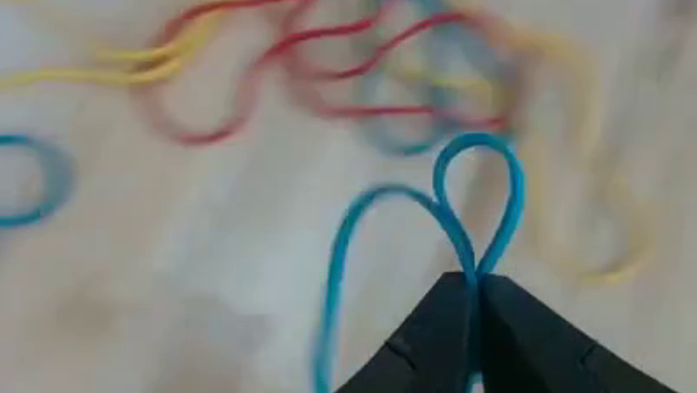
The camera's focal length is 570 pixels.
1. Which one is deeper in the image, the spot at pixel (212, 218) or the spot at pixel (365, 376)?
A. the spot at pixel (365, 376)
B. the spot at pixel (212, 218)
B. the spot at pixel (212, 218)
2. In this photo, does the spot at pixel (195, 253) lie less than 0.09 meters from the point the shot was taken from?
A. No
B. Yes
A. No
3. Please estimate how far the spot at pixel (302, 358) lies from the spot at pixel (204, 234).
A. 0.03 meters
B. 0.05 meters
B. 0.05 meters
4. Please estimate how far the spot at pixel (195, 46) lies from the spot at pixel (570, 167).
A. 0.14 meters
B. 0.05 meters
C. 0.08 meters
A. 0.14 meters
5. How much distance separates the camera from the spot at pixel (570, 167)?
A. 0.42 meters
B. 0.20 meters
B. 0.20 meters
